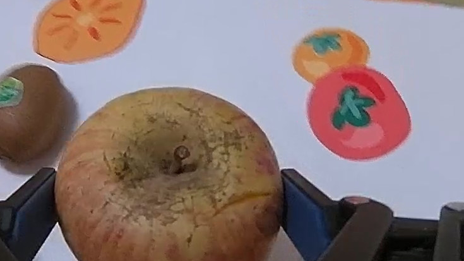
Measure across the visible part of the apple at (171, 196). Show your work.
Physical size ≈ 5.9 cm
Opposite edges: (56, 196), (281, 196)
Apparent size = 281 - 56 = 225 px
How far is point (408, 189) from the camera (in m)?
0.21
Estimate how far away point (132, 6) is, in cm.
34.0
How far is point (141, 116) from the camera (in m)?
0.13
